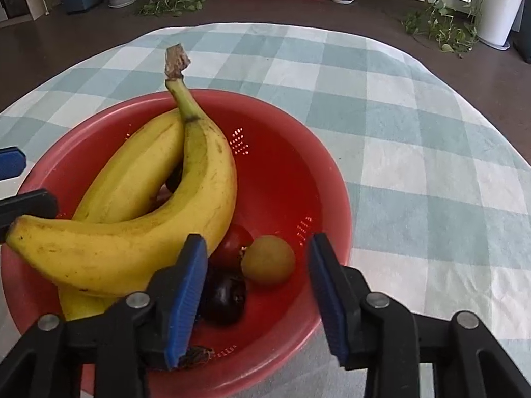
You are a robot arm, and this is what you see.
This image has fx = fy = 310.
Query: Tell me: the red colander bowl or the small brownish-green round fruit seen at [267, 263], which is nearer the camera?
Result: the small brownish-green round fruit
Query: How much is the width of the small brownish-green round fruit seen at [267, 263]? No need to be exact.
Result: 27 mm
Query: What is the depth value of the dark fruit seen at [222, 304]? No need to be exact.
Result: 147 mm
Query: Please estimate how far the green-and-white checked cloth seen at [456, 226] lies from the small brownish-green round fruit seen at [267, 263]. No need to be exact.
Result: 146 mm
